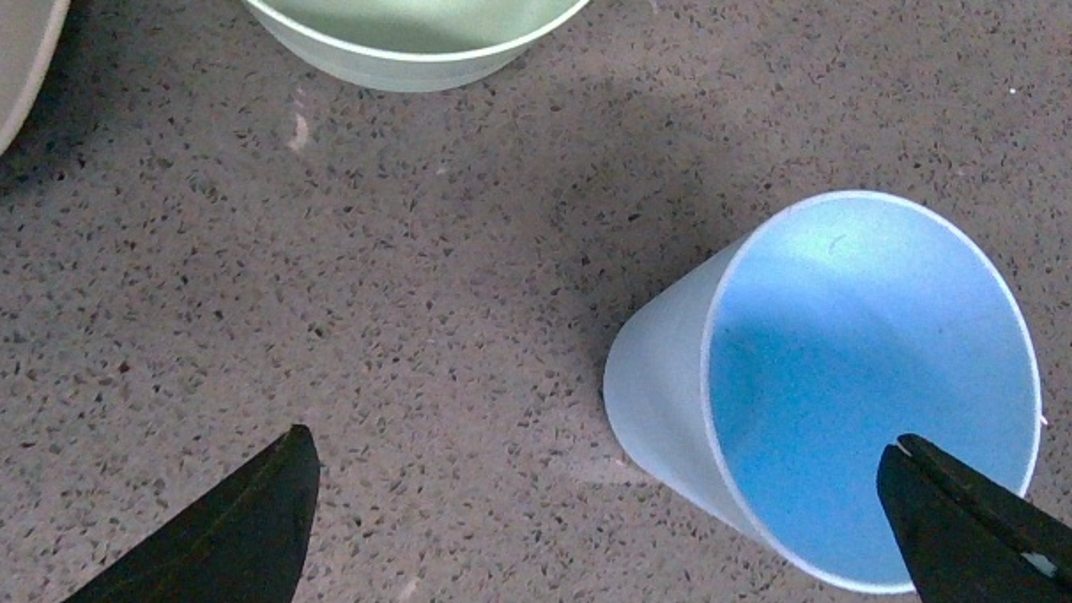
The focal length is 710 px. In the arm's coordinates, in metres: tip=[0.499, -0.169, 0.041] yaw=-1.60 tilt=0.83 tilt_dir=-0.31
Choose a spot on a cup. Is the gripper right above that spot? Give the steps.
Cup: pixel (855, 324)
Where the gripper would land: (448, 473)
Error right in the picture ≈ 0.090 m
Error up in the picture ≈ 0.038 m
Picture right, in the arm's axes = (cos(yaw), sin(yaw)) = (cos(-1.60), sin(-1.60)) = (-0.029, -1.000)
Picture up, in the arm's axes = (-sin(yaw), cos(yaw)) = (1.000, -0.029)
Move = error right × picture right + error up × picture up = 0.090 × (-0.029, -1.000) + 0.038 × (1.000, -0.029) = (0.035, -0.091) m
Goal = tip + move = (0.499, -0.169) + (0.035, -0.091) = (0.534, -0.260) m
Length of the move = √(0.035² + (-0.091)²) = 0.097 m
Lined up (within 0.02 m)? 0.097 ≥ 0.02, so no
